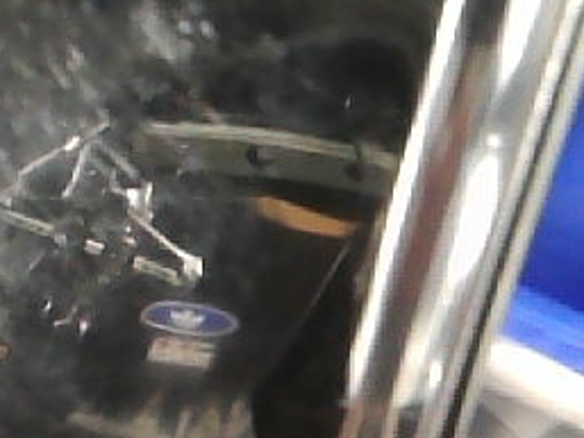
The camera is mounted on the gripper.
<question>How much distance separates the camera from the spot at pixel (128, 307) in centimetres? Leave out the unit.</question>
<answer>19.3</answer>
<question>distance the spot at pixel (410, 282) and the spot at pixel (73, 420)
I need it in centimetres. Leave out the unit.</question>
<answer>7.7</answer>
<question>From the camera's viewpoint, is the spot at pixel (316, 207) closer in than the spot at pixel (410, 282)?</question>
<answer>No</answer>
<question>Need to know the nearer one: the spot at pixel (473, 239) or the spot at pixel (69, 207).</question>
<answer>spot at pixel (473, 239)</answer>
<question>What is the distance between the camera and the spot at pixel (391, 339) in centimetres? Leave out the unit.</question>
<answer>14.5</answer>
<question>distance from camera to the spot at pixel (73, 420) in centimetres? Leave out the unit.</question>
<answer>19.9</answer>
